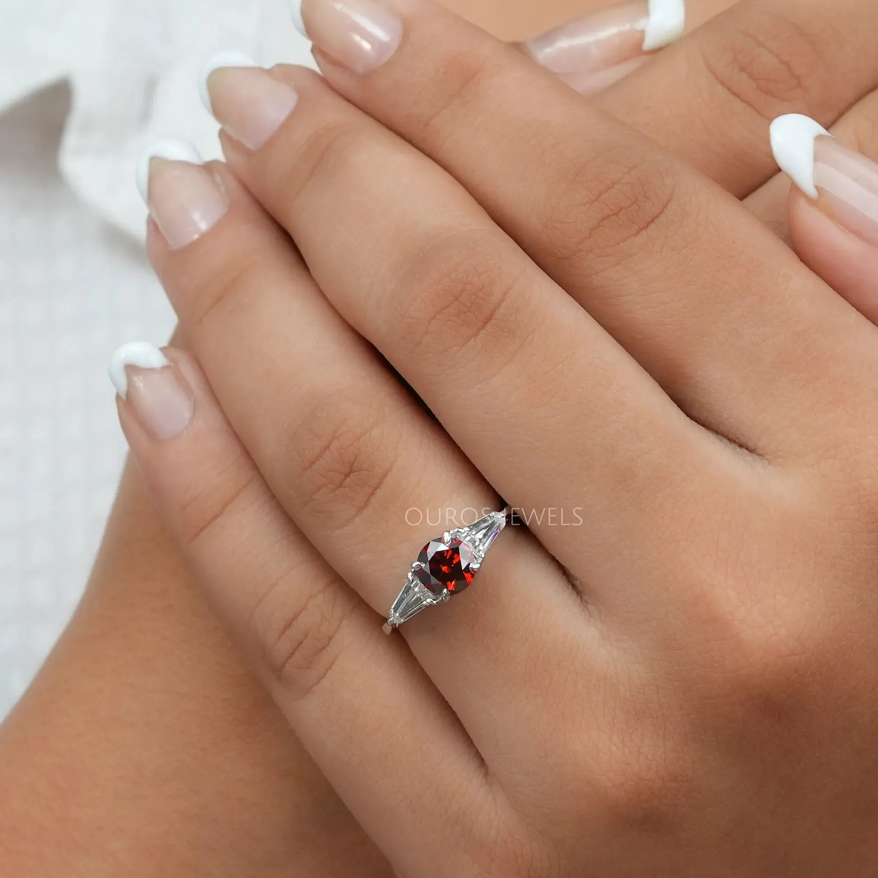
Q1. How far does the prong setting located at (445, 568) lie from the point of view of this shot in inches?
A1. 6.3 in

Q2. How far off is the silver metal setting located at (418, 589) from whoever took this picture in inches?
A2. 6.3 in

